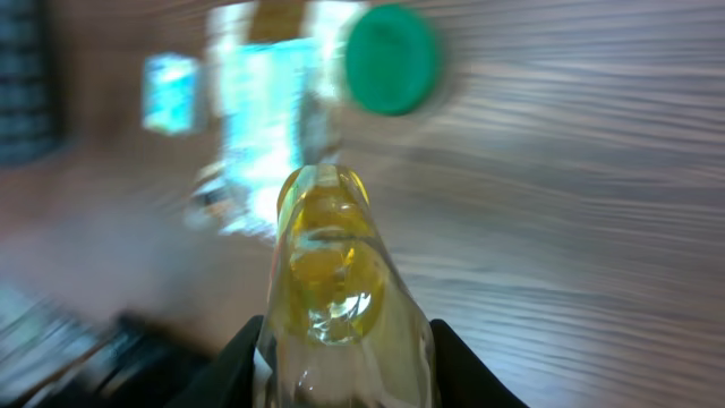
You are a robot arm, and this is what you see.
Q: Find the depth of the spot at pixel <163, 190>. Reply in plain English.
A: The spot at pixel <163, 190> is at a depth of 45.4 cm.
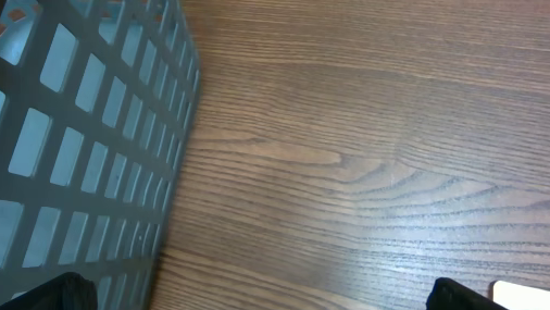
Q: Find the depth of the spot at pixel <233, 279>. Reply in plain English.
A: The spot at pixel <233, 279> is at a depth of 31.3 cm.
